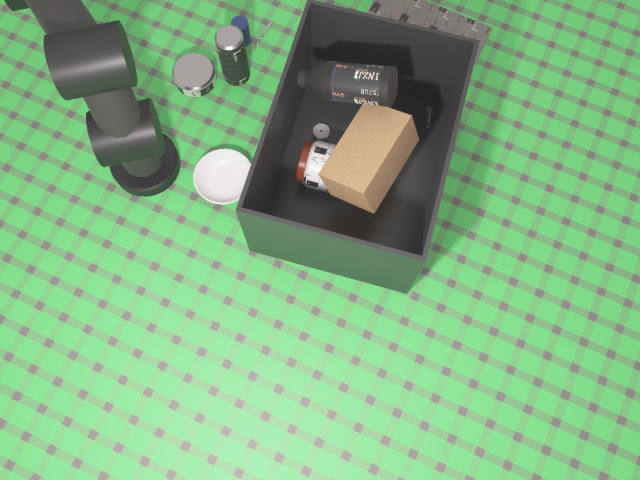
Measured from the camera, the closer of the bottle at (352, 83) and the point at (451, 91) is the bottle at (352, 83).
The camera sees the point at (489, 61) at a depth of 133 cm.
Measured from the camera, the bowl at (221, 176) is 125 cm away.
